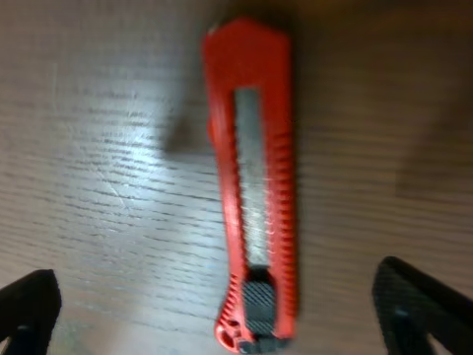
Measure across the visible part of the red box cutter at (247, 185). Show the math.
True size ≈ 2.5 cm
Opposite edges: (220, 186), (292, 184)
Size in pixels = √((292 − 220)² + (186 − 184)²) = 72 px
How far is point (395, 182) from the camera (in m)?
0.107
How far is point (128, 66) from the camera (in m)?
0.109
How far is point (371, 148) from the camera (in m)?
0.103
